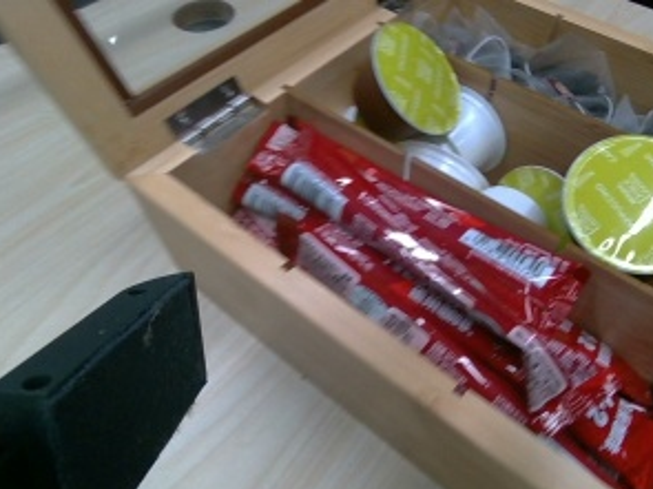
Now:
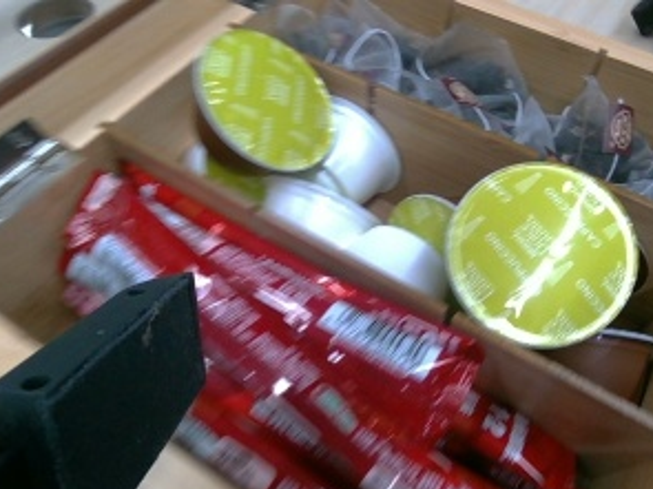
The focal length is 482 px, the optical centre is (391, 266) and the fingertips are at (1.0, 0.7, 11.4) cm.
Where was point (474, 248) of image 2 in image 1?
[585, 195]
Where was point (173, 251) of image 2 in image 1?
[351, 176]
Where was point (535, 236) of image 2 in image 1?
[635, 189]
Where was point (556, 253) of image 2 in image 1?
[652, 202]
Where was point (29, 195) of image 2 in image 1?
[230, 133]
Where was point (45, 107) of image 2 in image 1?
[247, 69]
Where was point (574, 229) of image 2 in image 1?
out of view
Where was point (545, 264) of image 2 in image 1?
[642, 210]
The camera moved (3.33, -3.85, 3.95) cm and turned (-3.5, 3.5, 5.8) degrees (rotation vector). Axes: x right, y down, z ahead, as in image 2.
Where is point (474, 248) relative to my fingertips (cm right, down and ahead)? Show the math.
Match in image 1: (585, 195)
Lens distortion: small
Without the rotation = (585, 195) rotated by (3.5, -3.5, -5.8) degrees = (544, 149)
Shift in y = 149 − 248 = -99 px
Pixels from centre = 149 − 266 = -117 px
Depth = (focal length × move down − pixels from centre × move ahead) ÷ shift = (482 × (-3.85) − (-117) × 3.95) ÷ (-99) = (-1855.7 − (-462.15)) ÷ (-99) = -1393.55 ÷ (-99) = 14.1 cm
Right of the camera = (x − centre x) × depth ÷ focal length = (474 − 391) × 14.1 ÷ 482 = 2.4 cm
Down from the camera = (y − centre y) × depth ÷ focal length = (248 − 266) × 14.1 ÷ 482 = -0.5 cm
Offset = (right, down, depth) − fingertips = (2.4, -0.5, 14.1) − (1.0, 0.7, 11.4) = (1.4, -1.2, 2.7) cm
If I closed now, would that point be between the fingertips? no
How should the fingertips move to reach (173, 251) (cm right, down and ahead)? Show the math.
Match in image 1: (351, 176)
Lens distortion: small
Without the rotation = (351, 176) rotated by (3.5, -3.5, -5.8) degrees = (310, 151)
Shift in x = 310 − 173 = 137 px
Pixels from centre = 310 − 391 = -81 px
Depth = (focal length × move right − pixels from centre × move ahead) ÷ shift = (482 × 3.33 − (-81) × 3.95) ÷ 137 = (1605.06 − (-319.95)) ÷ 137 = 1925.01 ÷ 137 = 14.1 cm
Right of the camera = (x − centre x) × depth ÷ focal length = (173 − 391) × 14.1 ÷ 482 = -6.4 cm
Down from the camera = (y − centre y) × depth ÷ focal length = (251 − 266) × 14.1 ÷ 482 = -0.4 cm
Offset = (right, down, depth) − fingertips = (-6.4, -0.4, 14.1) − (1.0, 0.7, 11.4) = (-7.4, -1.1, 2.7) cm
If I closed now, would that point be between the fingertips? no
